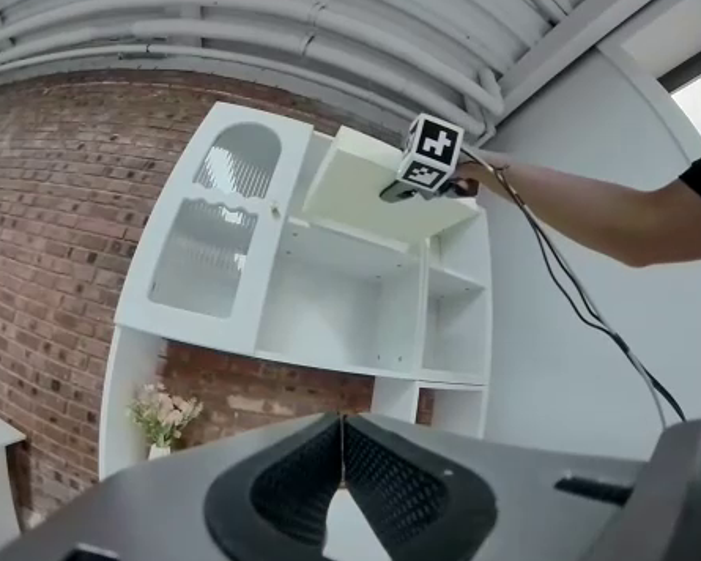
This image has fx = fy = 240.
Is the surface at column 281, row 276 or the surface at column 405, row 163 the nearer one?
the surface at column 405, row 163
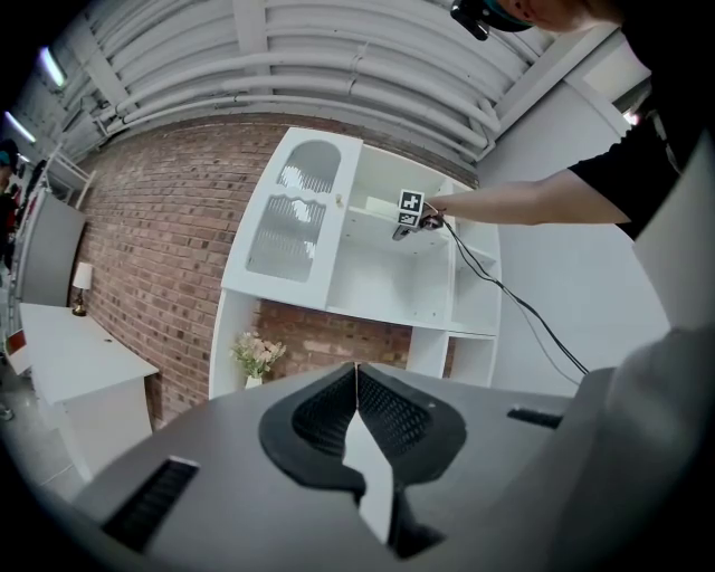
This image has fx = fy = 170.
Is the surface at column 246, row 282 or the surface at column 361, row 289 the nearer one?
the surface at column 246, row 282
